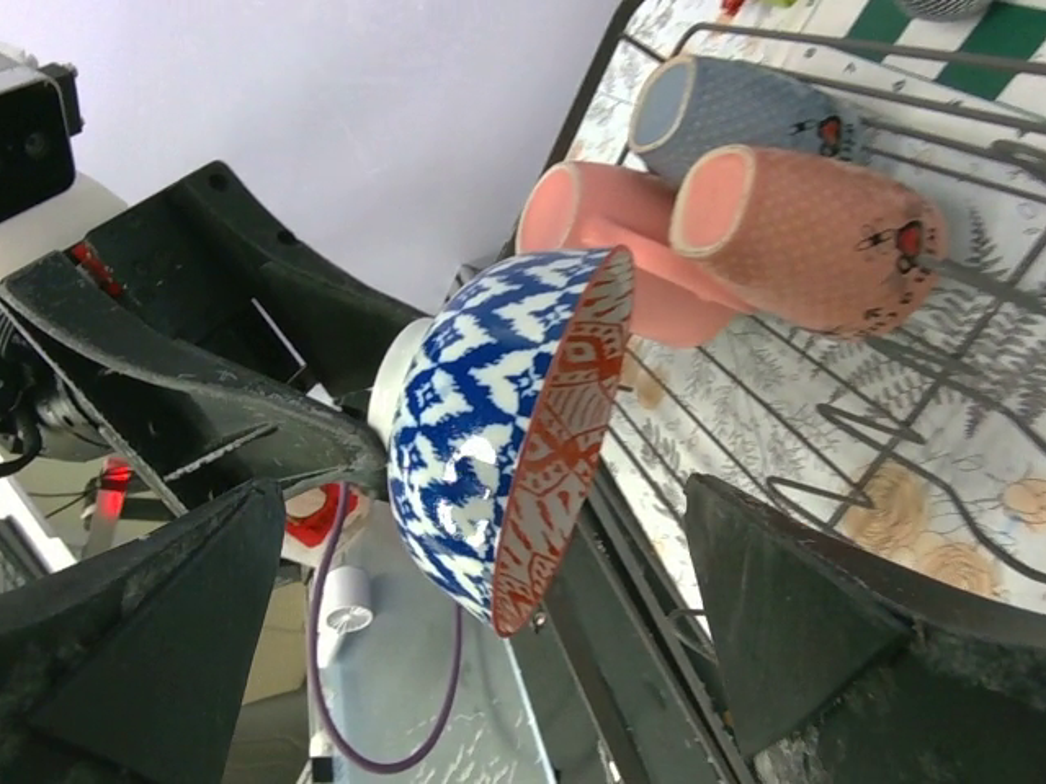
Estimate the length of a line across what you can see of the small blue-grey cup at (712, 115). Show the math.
Physical size ≈ 8.8 cm
Endpoints: (629, 128), (831, 98)
Apparent size = √((831 − 629)² + (128 − 98)²) = 204 px
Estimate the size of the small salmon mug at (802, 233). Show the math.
Physical size ≈ 10.2 cm
Endpoints: (684, 183), (930, 289)
Apparent size = √((930 − 684)² + (289 − 183)²) = 268 px
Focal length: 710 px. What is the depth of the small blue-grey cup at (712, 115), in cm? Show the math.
Distance = focal length × physical size ÷ apparent size = 710 × 8.8 ÷ 204 = 30.6 cm
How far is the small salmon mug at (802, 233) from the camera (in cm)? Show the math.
Distance = focal length × physical size ÷ apparent size = 710 × 10.2 ÷ 268 = 27.0 cm
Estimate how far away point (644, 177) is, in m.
0.349
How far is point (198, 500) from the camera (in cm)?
23.5
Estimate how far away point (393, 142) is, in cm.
70.9
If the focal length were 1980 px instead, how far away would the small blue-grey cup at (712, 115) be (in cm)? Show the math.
Distance = focal length × physical size ÷ apparent size = 1980 × 8.8 ÷ 204 = 85.4 cm
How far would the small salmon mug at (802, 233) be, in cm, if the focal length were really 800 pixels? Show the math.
Distance = focal length × physical size ÷ apparent size = 800 × 10.2 ÷ 268 = 30.4 cm
